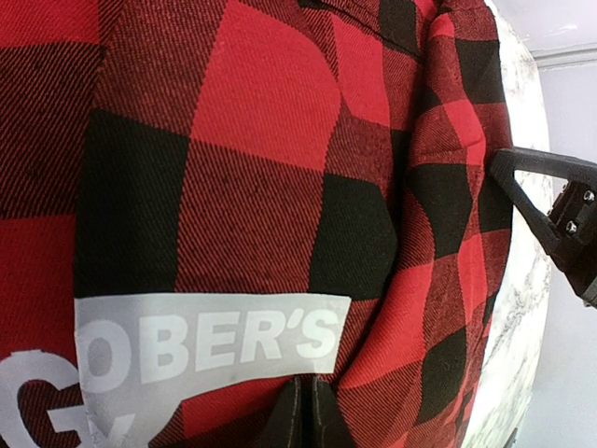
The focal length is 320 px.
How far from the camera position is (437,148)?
124 mm

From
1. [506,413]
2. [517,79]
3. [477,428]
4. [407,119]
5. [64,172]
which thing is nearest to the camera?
[64,172]

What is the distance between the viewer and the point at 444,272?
0.379ft

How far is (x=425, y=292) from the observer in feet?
0.353

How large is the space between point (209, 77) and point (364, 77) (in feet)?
0.237

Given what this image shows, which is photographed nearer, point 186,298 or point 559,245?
point 186,298

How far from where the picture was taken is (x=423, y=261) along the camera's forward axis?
0.350ft

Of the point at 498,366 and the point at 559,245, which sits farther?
the point at 498,366

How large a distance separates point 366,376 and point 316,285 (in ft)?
0.127

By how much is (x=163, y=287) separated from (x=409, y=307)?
7.9cm

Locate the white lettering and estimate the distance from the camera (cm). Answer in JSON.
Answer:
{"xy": [205, 341], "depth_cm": 7.1}

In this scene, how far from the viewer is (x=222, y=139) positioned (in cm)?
6.7

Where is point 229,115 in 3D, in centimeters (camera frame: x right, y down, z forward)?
(-1.7, -2.6, 6.6)

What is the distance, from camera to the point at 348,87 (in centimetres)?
10.3

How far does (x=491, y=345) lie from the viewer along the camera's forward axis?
0.793 ft

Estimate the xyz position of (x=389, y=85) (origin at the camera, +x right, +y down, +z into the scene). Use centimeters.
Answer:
(3.9, -6.6, 12.9)

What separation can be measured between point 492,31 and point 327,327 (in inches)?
8.02

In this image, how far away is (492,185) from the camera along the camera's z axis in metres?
0.162
